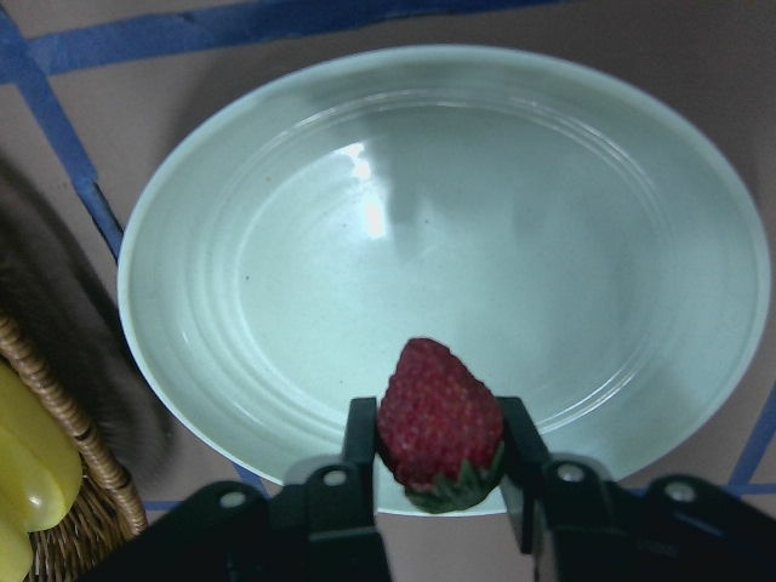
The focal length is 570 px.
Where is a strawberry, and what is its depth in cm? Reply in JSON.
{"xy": [440, 423], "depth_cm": 12.8}
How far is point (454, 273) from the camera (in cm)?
18.4
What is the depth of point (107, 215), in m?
0.181
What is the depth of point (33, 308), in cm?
21.0
